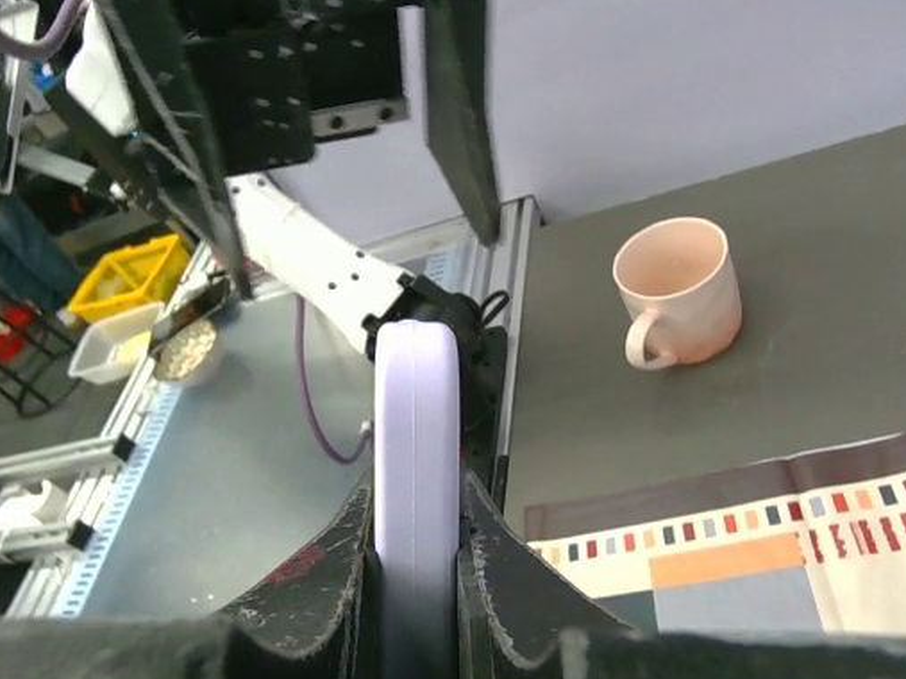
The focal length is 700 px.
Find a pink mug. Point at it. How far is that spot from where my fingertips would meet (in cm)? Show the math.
Where the fingertips would meet: pixel (425, 483), depth: about 14.9 cm
Pink mug: pixel (676, 276), depth: about 57.4 cm
Ahead = object depth - fingertip depth = 57.4 - 14.9 = 42.5 cm
Right of the fingertips: about 19.5 cm
Down from the fingertips: about -11.2 cm
Total distance = sqrt(ahead^2 + right^2 + down^2) = sqrt(42.5^2 + 19.5^2 + (-11.2)^2) = 48.1 cm
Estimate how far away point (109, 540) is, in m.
0.773
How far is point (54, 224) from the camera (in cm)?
345.2
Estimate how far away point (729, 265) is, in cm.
52.5
